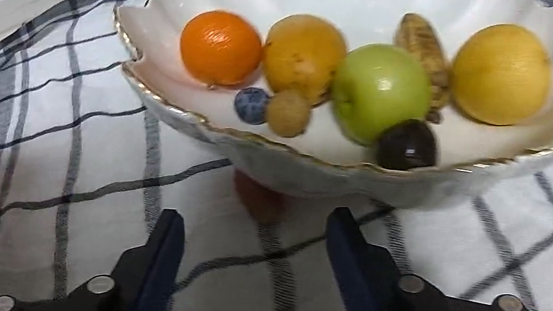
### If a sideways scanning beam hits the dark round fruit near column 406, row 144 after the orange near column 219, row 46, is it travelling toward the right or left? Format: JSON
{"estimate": "right"}

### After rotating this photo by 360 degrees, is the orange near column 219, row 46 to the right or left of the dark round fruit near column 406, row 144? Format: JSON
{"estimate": "left"}

